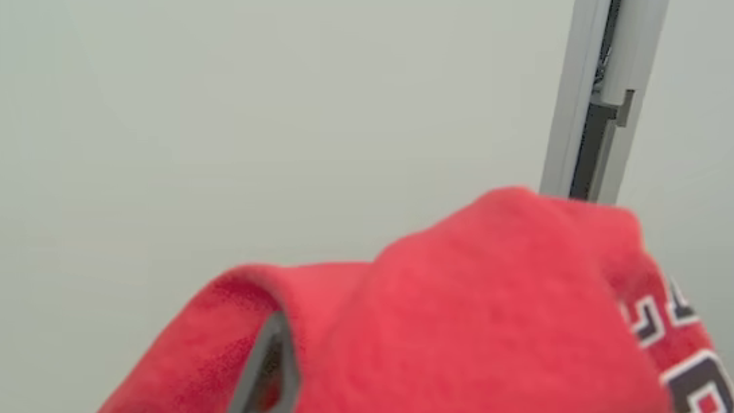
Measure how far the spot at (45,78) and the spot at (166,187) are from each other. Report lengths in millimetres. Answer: 148 mm
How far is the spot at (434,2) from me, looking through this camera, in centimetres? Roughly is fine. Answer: 60 cm
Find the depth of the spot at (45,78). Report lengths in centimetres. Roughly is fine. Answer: 61 cm
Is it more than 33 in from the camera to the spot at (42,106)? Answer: no
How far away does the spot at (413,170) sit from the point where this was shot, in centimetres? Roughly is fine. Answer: 65 cm
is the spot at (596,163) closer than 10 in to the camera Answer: no
